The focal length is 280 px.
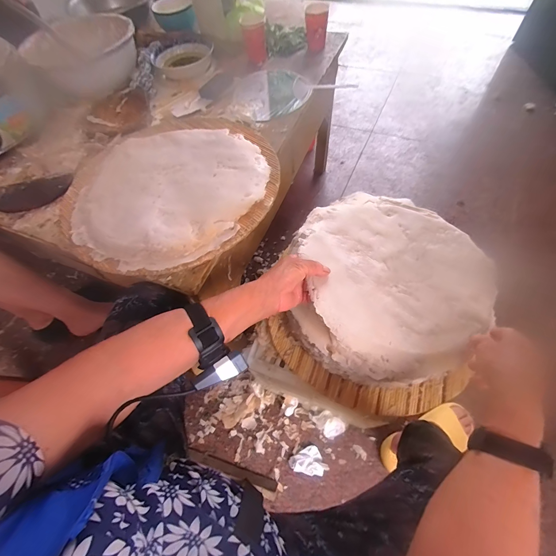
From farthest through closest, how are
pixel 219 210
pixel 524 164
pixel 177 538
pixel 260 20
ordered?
pixel 524 164 > pixel 260 20 > pixel 219 210 > pixel 177 538

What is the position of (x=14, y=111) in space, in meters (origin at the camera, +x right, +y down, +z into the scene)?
(-0.564, -0.357, 0.600)

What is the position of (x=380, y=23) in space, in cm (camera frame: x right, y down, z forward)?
(65.0, -161.6, 177.9)

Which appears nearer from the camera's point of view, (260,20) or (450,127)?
(260,20)

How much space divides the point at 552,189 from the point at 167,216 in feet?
4.620

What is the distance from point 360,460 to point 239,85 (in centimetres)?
100.7

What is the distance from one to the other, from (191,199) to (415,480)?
1.775ft

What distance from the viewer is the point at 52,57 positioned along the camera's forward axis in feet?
2.331

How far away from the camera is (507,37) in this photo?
5.266ft

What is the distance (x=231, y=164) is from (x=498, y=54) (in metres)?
1.935

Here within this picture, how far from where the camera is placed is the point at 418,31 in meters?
1.711

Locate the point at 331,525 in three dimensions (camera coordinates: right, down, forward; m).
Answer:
(0.067, 0.307, 0.347)

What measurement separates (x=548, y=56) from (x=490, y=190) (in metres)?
0.884

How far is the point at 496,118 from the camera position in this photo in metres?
1.306

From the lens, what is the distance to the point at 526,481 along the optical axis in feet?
0.858

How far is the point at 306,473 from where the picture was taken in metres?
0.686

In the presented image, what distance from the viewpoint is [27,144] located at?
62.2cm

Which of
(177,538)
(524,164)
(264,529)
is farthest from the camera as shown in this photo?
(524,164)

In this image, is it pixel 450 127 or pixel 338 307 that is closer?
pixel 338 307

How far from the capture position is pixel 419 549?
260mm

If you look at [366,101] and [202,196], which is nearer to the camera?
[202,196]

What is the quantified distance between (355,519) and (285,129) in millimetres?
697

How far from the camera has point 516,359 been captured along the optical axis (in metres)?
0.338
